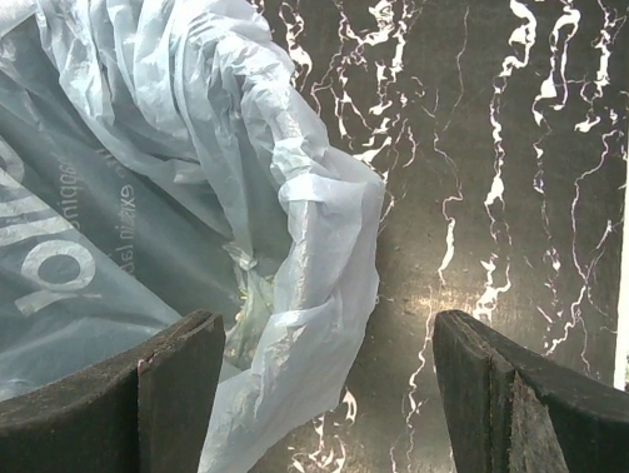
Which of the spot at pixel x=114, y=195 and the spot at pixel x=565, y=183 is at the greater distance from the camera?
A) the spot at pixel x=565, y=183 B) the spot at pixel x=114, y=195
A)
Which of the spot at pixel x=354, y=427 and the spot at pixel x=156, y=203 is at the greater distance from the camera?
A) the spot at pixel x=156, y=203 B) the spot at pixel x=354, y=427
B)
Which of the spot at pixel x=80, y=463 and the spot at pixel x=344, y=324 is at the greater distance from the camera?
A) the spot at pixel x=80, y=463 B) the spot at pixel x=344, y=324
B)
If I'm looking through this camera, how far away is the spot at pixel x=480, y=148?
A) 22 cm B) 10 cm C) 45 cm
C)
